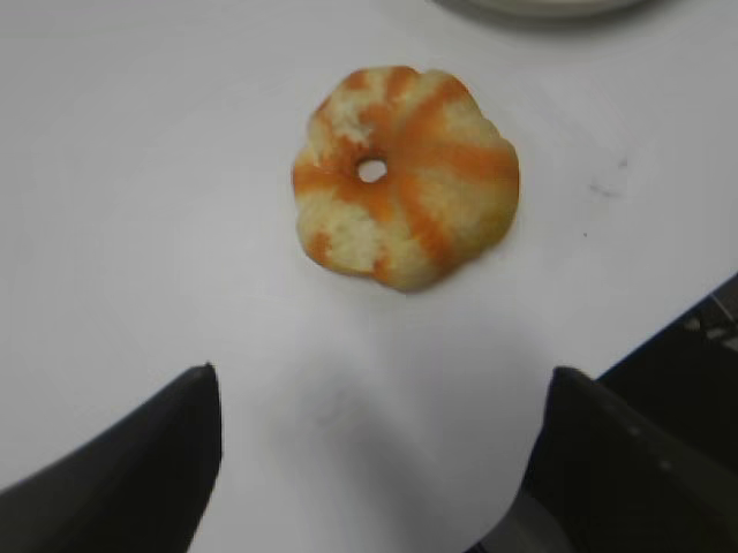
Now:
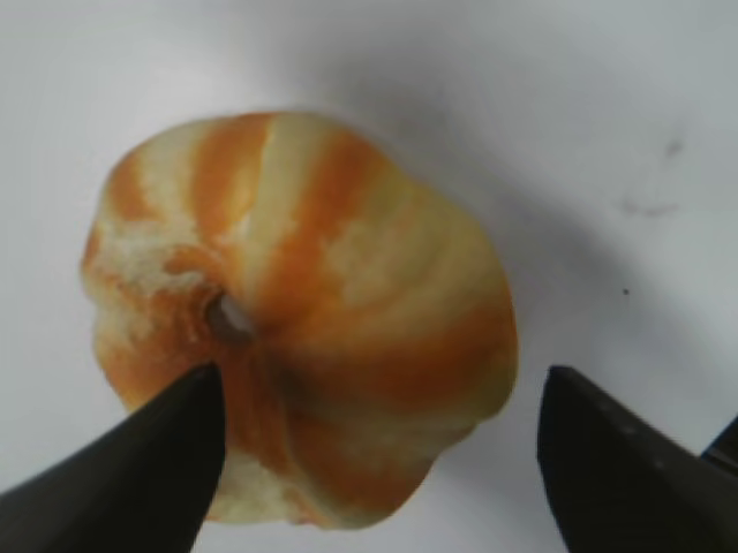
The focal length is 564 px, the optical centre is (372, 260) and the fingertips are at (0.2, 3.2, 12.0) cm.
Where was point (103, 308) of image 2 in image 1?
[312, 139]
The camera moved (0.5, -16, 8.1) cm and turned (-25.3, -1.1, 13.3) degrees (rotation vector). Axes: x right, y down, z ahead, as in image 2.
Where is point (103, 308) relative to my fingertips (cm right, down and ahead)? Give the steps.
Same point in image 1: (312, 139)
Lens distortion: small
Without the rotation = (312, 139) rotated by (25.3, 1.1, -13.3) degrees = (246, -146)
Parallax in y = -146 - 308 = -454 px
Pixels from centre = -146 - 260 = -406 px
Depth = (focal length * move down - pixels from centre * move ahead) / parallax = (564 * (-16) - (-406) * 8.1) / (-454) = (-9024 - (-3288.6)) / (-454) = -5735.4 / (-454) = 12.6 cm
Right of the camera = (x - centre x) * depth / focal length = (103 - 372) * 12.6 / 564 = -6.0 cm
Down from the camera = (y - centre y) * depth / focal length = (308 - 260) * 12.6 / 564 = 1.1 cm
From the fingertips = (right, down, depth) - fingertips = (-6.0, 1.1, 12.6) - (0.2, 3.2, 12.0) = (-6.2, -2.1, 0.6) cm
Between the fingers? no
